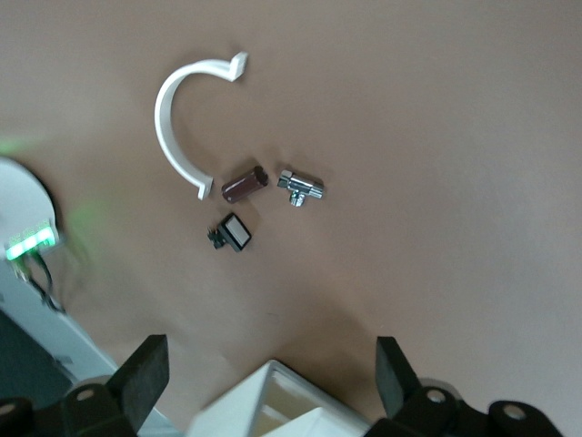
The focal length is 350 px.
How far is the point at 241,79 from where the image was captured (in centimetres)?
41.5

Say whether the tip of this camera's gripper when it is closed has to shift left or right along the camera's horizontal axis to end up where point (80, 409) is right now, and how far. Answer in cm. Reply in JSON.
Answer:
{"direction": "left", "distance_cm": 5.1}

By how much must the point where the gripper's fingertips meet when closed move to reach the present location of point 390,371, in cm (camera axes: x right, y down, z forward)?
(4.5, -0.8, -3.8)

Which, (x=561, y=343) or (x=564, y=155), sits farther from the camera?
(x=561, y=343)

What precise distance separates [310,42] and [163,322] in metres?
0.591

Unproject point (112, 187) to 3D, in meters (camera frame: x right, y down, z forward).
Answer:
(-0.289, -0.056, 0.559)

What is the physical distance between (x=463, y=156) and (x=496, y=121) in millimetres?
47

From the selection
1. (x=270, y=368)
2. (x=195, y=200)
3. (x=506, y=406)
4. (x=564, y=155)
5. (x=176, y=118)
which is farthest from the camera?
(x=270, y=368)

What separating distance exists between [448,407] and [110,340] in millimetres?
868

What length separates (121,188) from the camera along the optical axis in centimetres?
55.5

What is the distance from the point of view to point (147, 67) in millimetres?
439

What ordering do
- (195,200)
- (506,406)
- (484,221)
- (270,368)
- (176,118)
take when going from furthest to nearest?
(270,368), (195,200), (176,118), (484,221), (506,406)

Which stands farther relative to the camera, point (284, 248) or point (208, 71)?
point (284, 248)

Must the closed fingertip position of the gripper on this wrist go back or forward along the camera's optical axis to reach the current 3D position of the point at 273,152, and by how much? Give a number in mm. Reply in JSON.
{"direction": "forward", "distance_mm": 289}

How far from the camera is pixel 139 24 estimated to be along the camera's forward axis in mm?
413

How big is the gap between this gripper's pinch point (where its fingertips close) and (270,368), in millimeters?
525

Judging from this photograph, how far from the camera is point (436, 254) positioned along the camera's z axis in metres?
0.466

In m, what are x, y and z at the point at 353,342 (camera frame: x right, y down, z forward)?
(0.100, 0.203, 0.594)

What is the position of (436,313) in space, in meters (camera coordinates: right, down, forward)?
(0.209, 0.134, 0.515)

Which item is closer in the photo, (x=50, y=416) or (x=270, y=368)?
(x=50, y=416)

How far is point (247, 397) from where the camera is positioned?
2.084 ft

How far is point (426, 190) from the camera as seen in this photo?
42.5cm

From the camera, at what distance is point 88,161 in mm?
545

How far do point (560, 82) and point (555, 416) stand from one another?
52.0 centimetres

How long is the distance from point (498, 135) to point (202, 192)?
0.366 m

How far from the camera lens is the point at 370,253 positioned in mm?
492

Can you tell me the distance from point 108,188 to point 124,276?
192 mm
